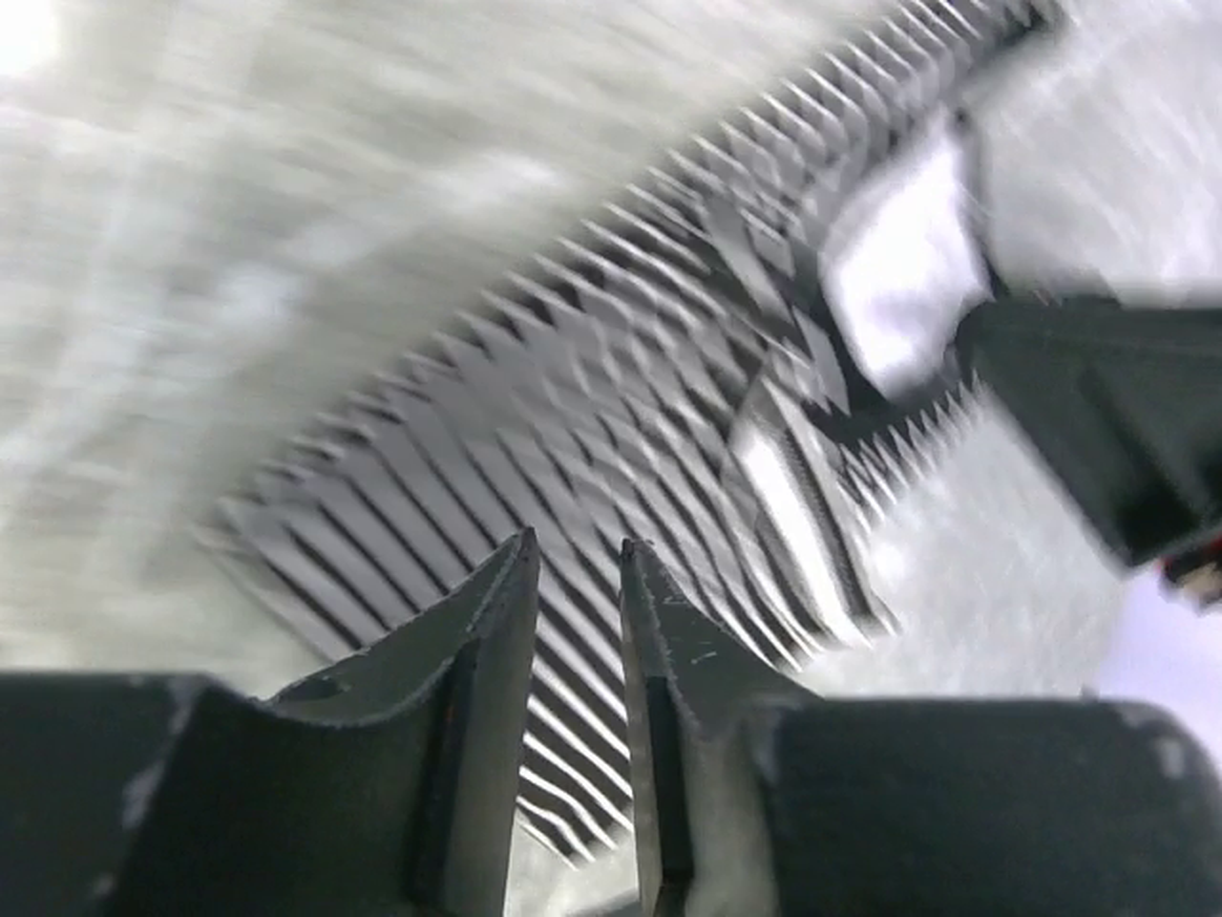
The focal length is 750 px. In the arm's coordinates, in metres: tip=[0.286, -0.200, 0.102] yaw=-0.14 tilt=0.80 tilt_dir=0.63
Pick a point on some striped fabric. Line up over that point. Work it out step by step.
Striped fabric: at (655, 386)
Going straight down, the gripper lands at: (404, 434)
Offset right in the image ≈ 0.093 m
Offset up in the image ≈ 0.002 m
Image right, in the arm's axes = (cos(yaw), sin(yaw)) = (cos(-0.14), sin(-0.14)) = (0.990, -0.140)
Image up, in the arm's axes = (-sin(yaw), cos(yaw)) = (0.140, 0.990)
Move = offset right × image right + offset up × image up = 0.093 × (0.990, -0.140) + 0.002 × (0.140, 0.990) = (0.092, -0.011) m
Goal = tip + move = (0.286, -0.200) + (0.092, -0.011) = (0.378, -0.211) m
Distance to move = √(0.092² + (-0.011)²) = 0.093 m
Lined up already (within 0.02 m)? 0.093 ≥ 0.02, so no
